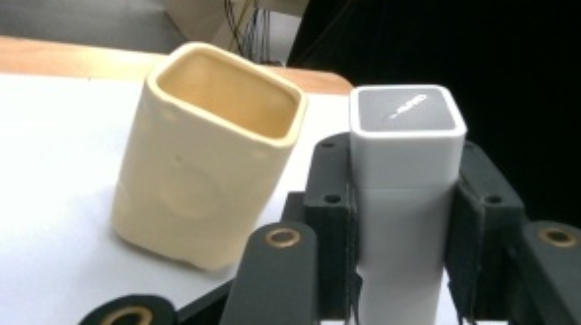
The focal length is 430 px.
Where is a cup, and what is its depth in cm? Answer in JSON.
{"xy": [203, 170], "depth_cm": 22.1}
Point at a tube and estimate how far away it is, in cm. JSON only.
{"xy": [398, 235], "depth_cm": 9.2}
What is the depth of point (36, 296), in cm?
21.2
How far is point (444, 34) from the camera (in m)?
1.436
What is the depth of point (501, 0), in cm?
127.0
